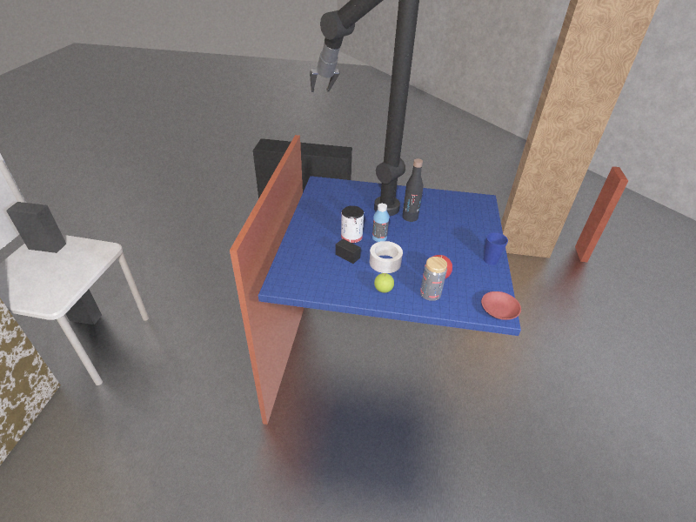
The scene depth at the can at pixel (352, 224) is 4.8 feet.
The camera is separated from the bowl at pixel (501, 305) by 4.3 feet.
The distance between the camera and the cup at pixel (494, 247) comes out to 4.6 feet.
